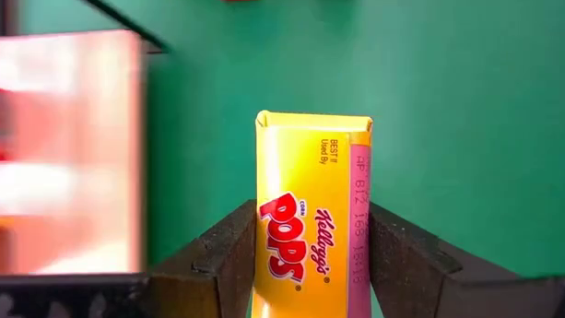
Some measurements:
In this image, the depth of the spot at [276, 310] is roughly 8.4cm.
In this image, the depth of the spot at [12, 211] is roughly 30.1cm.
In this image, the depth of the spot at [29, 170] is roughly 29.8cm.
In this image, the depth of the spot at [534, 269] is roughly 25.9cm.
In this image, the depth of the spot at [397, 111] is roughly 28.0cm.
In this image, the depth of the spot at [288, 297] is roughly 8.4cm.
